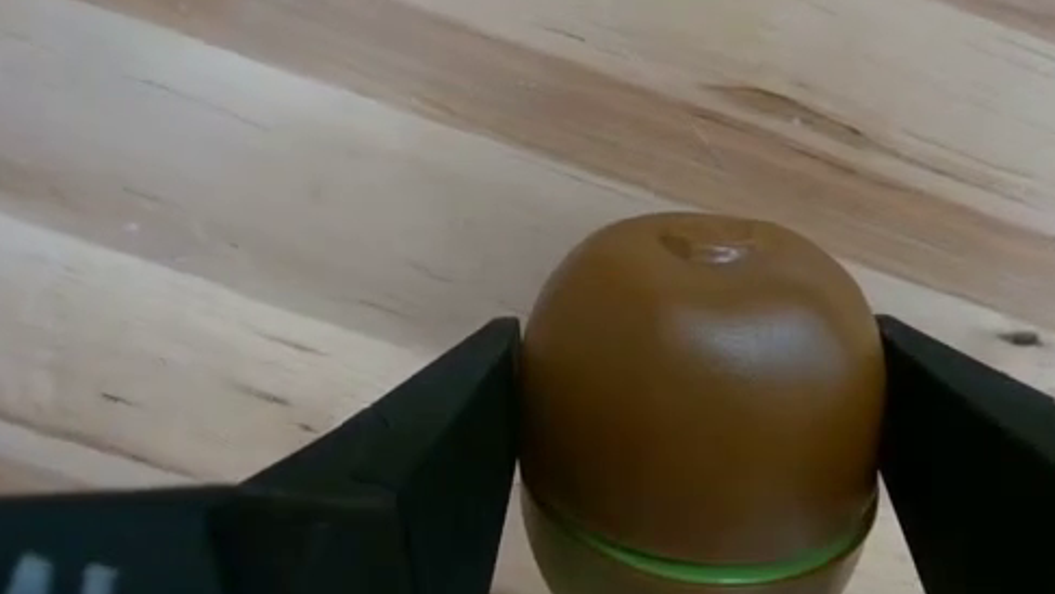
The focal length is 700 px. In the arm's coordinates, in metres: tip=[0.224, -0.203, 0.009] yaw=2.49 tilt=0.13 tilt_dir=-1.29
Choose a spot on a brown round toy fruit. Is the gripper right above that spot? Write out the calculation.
Brown round toy fruit: pixel (702, 360)
Spot straight below the gripper: (700, 348)
Offset right in the picture ≈ 0.000 m
Offset up in the picture ≈ 0.013 m
Picture right, in the arm's axes = (cos(yaw), sin(yaw)) = (cos(2.49), sin(2.49)) = (-0.795, 0.606)
Picture up, in the arm's axes = (-sin(yaw), cos(yaw)) = (-0.606, -0.795)
Move = offset right * picture right + offset up * picture up = 0.000 * (-0.795, 0.606) + 0.013 * (-0.606, -0.795) = (-0.008, -0.010) m
Goal = tip + move = (0.224, -0.203) + (-0.008, -0.010) = (0.216, -0.213) m
Distance to move = sqrt((-0.008)^2 + (-0.010)^2) = 0.013 m
Lined up (within 0.02 m)? 0.013 < 0.02, so yes
